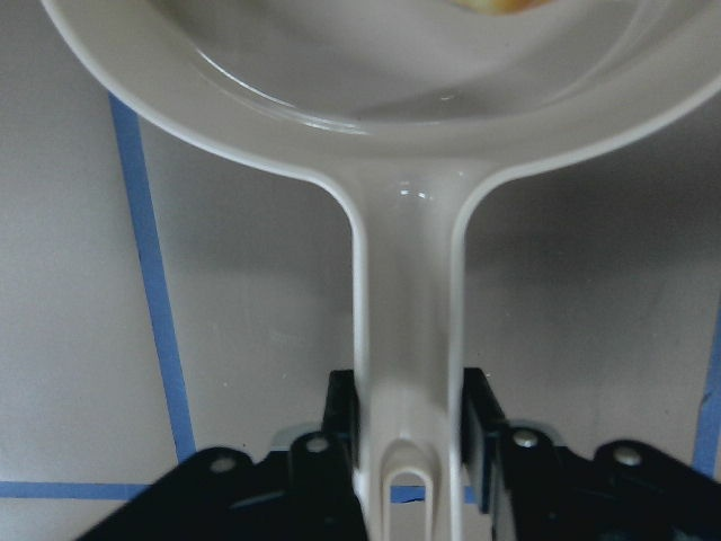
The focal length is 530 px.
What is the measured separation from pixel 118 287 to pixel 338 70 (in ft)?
0.424

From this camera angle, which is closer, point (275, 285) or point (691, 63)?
point (691, 63)

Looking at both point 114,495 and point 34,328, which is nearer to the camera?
point 34,328

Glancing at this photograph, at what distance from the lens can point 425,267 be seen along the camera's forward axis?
0.159m

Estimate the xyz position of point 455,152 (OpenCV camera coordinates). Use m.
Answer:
(0.030, -0.040, 0.181)

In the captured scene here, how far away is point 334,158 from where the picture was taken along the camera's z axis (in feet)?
0.555

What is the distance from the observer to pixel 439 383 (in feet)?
0.516

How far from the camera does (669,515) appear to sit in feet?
0.297

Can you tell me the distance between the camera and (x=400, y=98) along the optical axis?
0.190 metres

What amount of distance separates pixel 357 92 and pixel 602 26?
0.285ft

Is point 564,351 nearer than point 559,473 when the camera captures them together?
No

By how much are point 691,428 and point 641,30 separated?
16.7cm

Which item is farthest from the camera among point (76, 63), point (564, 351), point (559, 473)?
point (564, 351)

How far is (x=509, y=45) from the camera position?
0.602 feet

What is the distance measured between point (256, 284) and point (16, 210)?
103mm

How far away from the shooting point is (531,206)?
20.5 centimetres

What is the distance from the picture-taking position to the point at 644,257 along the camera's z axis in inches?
8.20

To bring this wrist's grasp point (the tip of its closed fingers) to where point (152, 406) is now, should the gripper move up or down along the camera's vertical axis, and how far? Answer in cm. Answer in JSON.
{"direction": "down", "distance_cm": 2.4}

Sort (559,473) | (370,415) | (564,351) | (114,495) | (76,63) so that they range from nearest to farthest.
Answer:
(559,473) < (370,415) < (76,63) < (564,351) < (114,495)

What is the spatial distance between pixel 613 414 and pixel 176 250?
0.657 feet

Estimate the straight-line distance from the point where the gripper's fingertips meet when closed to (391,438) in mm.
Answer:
15

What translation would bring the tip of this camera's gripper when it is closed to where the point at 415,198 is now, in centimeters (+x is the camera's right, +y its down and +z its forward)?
(0.3, -6.0, 0.2)

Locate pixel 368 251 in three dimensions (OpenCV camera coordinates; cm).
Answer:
(0.0, -0.5, 15.7)

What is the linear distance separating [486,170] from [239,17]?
4.09 inches

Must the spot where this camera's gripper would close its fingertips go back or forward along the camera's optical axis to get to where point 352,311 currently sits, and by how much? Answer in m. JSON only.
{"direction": "forward", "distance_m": 0.063}

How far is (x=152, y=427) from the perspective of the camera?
245mm

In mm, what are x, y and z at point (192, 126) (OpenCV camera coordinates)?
(-49, -39, 146)
